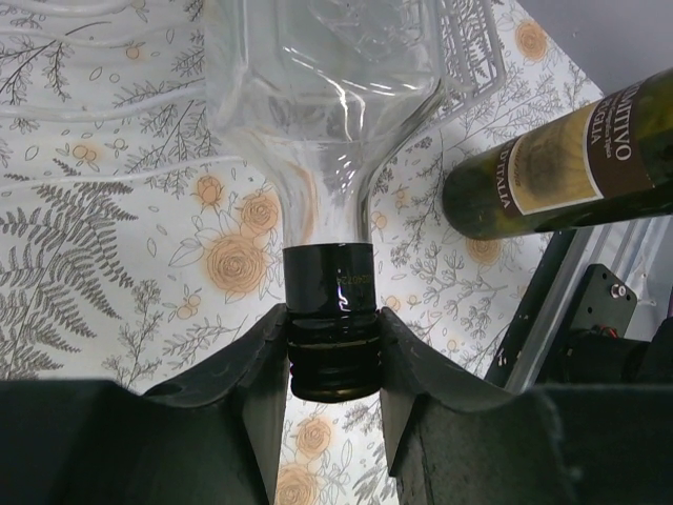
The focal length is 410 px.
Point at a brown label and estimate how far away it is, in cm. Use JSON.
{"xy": [580, 158], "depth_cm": 22.5}
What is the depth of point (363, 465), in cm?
32.0
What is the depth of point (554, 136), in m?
0.245
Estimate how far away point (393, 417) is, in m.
0.104
